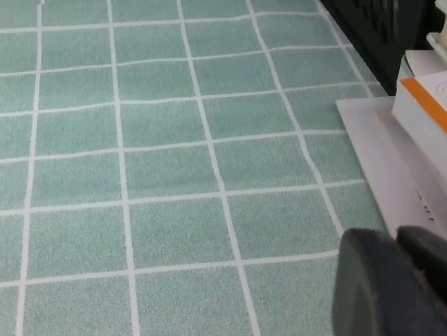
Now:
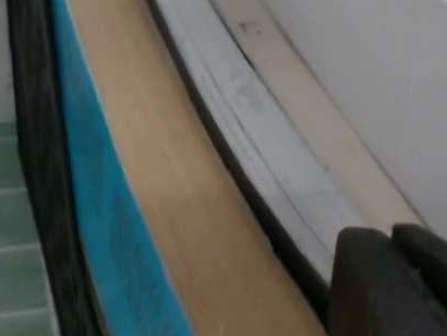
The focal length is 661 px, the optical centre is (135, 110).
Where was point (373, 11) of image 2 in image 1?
out of view
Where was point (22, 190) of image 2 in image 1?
out of view
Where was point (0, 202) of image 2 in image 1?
out of view
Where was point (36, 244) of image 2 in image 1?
out of view
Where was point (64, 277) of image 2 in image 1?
out of view
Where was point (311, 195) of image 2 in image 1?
out of view
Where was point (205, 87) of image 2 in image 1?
out of view
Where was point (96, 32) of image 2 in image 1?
out of view
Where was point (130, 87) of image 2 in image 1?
out of view
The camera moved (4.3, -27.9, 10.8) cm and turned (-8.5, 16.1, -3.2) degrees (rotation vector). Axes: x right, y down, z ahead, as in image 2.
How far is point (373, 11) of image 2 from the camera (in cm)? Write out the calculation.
Same point in image 1: out of view, so can't triangulate
Depth by eye: about 15.6 cm
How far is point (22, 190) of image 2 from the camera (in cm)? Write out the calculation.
Same point in image 1: out of view, so can't triangulate
Depth by eye: about 43.6 cm
